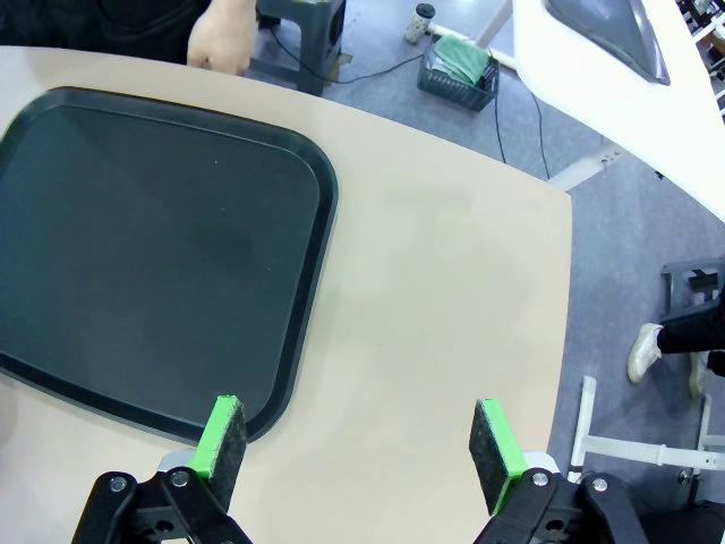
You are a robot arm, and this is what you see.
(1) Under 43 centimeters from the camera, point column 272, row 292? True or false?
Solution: true
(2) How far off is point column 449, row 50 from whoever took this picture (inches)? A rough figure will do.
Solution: 51 inches
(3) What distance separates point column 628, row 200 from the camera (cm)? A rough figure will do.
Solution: 148 centimeters
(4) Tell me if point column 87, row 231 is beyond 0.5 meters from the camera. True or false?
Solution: false
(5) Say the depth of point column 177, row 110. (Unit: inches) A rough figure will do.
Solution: 13 inches
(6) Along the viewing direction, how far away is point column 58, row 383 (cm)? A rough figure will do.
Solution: 26 centimeters
